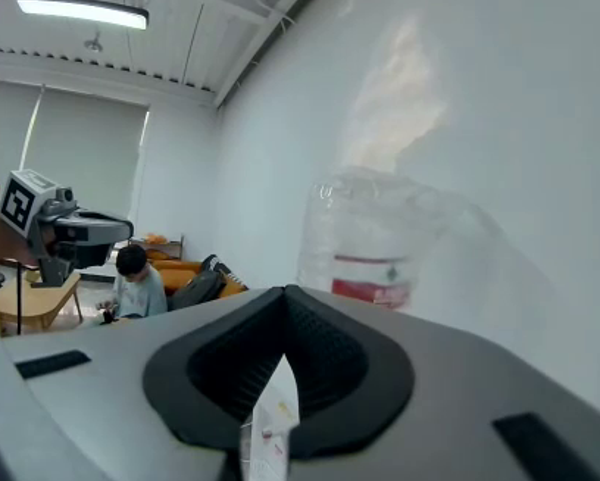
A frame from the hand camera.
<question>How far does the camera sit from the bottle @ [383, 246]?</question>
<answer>359 mm</answer>
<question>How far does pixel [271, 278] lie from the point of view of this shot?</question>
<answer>1254 mm</answer>
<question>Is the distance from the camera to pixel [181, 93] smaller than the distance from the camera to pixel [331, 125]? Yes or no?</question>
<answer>No</answer>
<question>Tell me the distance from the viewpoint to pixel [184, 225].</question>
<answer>2600 mm</answer>
